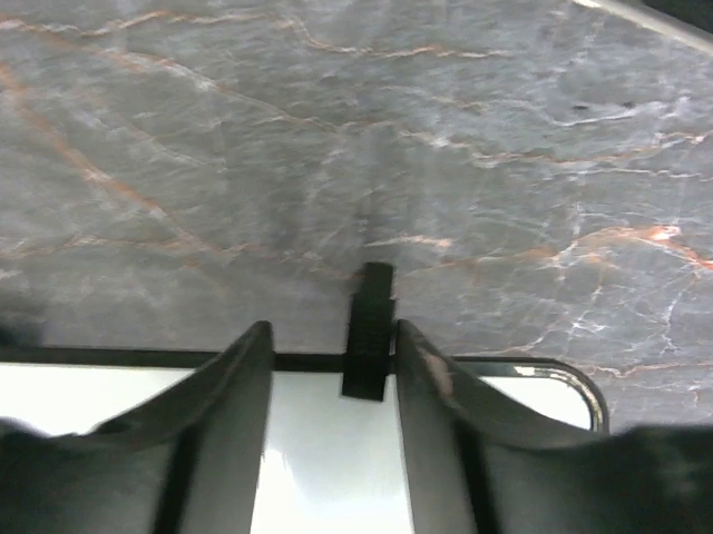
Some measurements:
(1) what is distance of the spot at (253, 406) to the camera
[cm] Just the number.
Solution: 10.2
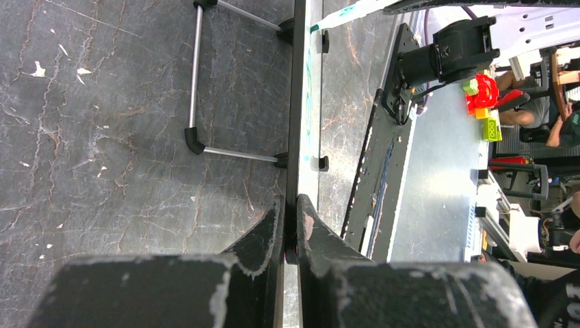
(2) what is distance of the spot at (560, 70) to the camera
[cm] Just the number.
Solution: 281.2
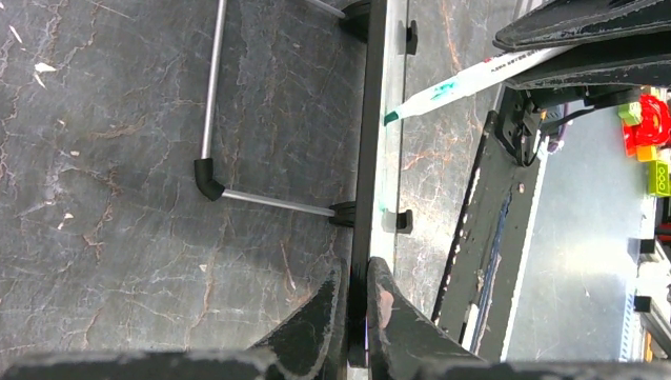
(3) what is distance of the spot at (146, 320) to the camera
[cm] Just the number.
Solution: 24.6
